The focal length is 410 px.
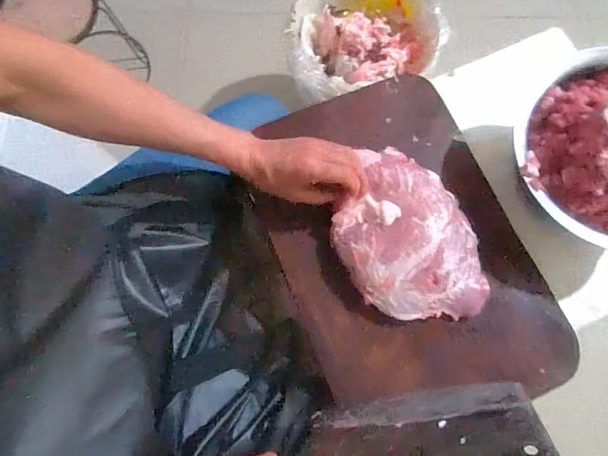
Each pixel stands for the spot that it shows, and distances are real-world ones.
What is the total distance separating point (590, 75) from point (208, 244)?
0.563 meters

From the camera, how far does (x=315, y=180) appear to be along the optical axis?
0.499 metres

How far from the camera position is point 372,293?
51.4cm

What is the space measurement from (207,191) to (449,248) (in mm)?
330

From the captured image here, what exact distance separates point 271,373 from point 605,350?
118.2 cm

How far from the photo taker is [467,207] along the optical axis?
58.1 cm

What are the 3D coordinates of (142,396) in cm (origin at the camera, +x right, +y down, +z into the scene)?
(-13.0, 13.7, 34.7)

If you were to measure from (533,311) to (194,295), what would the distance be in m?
0.443

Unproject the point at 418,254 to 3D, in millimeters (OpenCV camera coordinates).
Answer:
(141, 32, 494)

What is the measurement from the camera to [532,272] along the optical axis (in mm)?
551

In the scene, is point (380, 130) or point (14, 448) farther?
point (380, 130)

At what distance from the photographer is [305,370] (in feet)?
1.689

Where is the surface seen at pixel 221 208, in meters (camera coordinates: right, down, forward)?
(-0.112, -0.028, 0.575)

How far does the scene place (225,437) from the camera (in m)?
0.465

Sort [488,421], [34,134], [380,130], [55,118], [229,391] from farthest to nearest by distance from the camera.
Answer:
1. [34,134]
2. [380,130]
3. [229,391]
4. [55,118]
5. [488,421]

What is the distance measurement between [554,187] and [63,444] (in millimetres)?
544

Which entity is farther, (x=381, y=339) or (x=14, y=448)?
(x=381, y=339)

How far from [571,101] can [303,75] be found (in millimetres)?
451

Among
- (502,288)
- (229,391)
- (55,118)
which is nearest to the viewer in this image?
(55,118)

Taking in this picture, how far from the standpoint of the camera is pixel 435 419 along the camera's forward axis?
37.7 cm

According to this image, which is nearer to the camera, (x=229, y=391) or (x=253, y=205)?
(x=229, y=391)

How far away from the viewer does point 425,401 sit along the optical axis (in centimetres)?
39.7

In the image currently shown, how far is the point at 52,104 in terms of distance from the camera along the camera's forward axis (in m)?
0.401
